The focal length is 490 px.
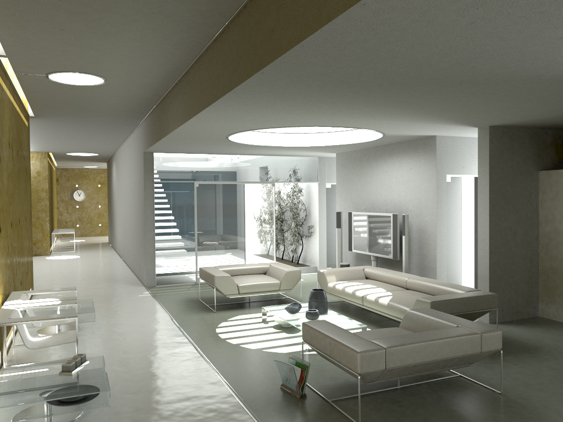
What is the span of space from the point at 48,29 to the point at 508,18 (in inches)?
151

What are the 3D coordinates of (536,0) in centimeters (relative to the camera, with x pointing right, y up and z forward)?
(124, 103, 238)

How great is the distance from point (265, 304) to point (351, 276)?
4.87 feet

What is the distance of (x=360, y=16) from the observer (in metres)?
2.56

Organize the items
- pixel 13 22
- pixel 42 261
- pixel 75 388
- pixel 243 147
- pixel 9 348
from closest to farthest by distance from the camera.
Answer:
pixel 75 388
pixel 13 22
pixel 9 348
pixel 243 147
pixel 42 261

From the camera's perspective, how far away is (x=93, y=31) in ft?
14.6

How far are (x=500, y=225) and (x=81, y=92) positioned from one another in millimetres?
6182

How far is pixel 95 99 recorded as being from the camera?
748 centimetres

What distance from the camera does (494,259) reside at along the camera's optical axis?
22.0ft

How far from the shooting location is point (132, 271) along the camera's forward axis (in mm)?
11861

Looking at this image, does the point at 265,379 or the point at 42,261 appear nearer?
the point at 265,379

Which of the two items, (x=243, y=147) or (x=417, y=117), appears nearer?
(x=417, y=117)

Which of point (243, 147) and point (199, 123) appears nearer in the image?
point (199, 123)

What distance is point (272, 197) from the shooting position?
10760mm

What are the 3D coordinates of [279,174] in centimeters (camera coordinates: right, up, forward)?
(-4, 81, 1086)

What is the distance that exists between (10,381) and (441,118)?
17.2 feet

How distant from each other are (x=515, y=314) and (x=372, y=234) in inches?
109

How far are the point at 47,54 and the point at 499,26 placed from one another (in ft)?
14.6

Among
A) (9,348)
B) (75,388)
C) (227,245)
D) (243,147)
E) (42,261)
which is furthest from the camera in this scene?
(42,261)

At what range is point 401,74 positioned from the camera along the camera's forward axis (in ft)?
12.4

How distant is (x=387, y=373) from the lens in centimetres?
388

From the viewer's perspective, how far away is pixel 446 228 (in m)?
7.68

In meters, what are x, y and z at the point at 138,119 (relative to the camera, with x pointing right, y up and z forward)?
(-2.76, 1.77, 9.41)
